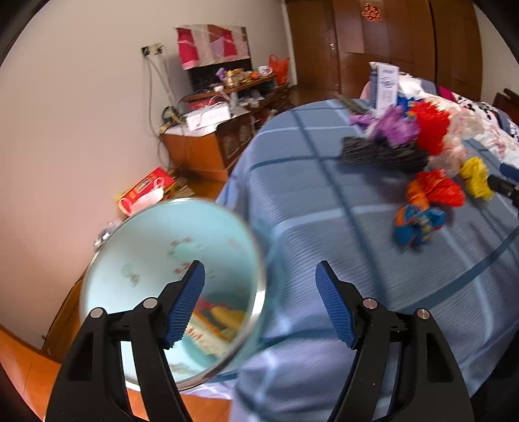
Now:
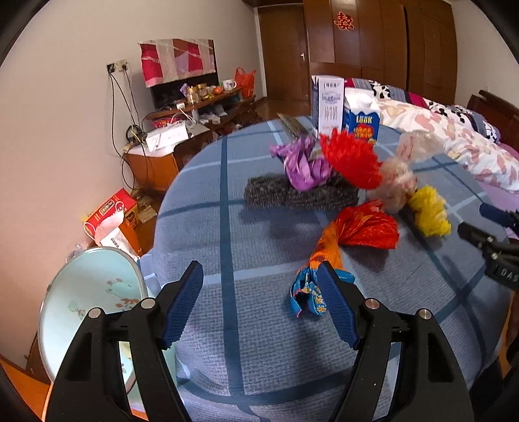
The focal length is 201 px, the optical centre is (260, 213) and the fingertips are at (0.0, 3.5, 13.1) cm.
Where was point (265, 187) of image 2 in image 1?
[360, 143]
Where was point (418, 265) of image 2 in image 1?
[474, 219]
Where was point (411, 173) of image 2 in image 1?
[463, 146]
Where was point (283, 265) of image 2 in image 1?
[388, 204]
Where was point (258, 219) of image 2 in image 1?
[353, 171]
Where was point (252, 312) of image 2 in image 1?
[376, 238]
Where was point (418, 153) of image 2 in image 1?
[465, 132]
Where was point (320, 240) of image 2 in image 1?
[410, 190]
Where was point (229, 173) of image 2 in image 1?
[310, 137]
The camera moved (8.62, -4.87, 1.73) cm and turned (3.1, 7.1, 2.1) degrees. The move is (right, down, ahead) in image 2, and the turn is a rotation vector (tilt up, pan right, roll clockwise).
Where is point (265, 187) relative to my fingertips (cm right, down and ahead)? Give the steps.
In image 1: (360, 143)
Lens distortion: too large to triangulate
Estimated depth ≈ 21.3 cm
Right of the camera = (x - centre x) * depth / focal length = (265 - 260) * 21.3 / 201 = 0.5 cm
Down from the camera = (y - centre y) * depth / focal length = (187 - 213) * 21.3 / 201 = -2.8 cm
Offset = (right, down, depth) - fingertips = (0.5, -2.8, 21.3) - (0.0, 3.5, 13.1) = (0.5, -6.3, 8.2) cm
Between the fingers? no
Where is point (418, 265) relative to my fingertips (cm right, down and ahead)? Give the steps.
In image 1: (474, 219)
Lens distortion: too large to triangulate
Estimated depth ≈ 15.0 cm
Right of the camera ≈ 16.0 cm
Down from the camera ≈ 5.2 cm
Offset = (right, down, depth) - fingertips = (16.0, 5.2, 15.0) - (0.0, 3.5, 13.1) = (16.0, 1.7, 1.9) cm
Between the fingers? no
